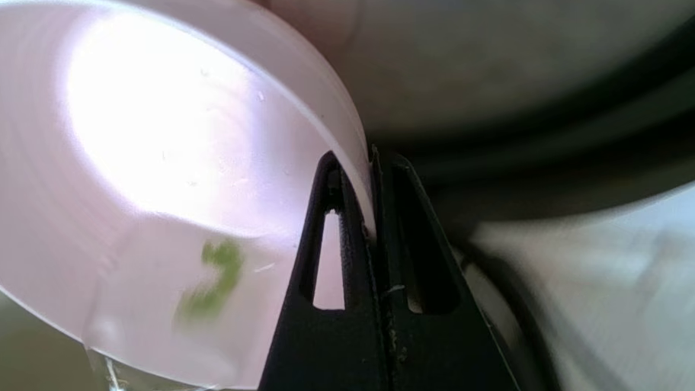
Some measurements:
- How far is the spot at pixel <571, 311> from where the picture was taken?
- 15.6 in
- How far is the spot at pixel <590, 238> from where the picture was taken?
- 16.0 in
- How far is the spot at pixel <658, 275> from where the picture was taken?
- 15.9 in
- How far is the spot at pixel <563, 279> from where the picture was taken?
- 16.2 in
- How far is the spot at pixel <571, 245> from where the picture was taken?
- 16.2 in
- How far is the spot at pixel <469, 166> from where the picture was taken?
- 6.8 in
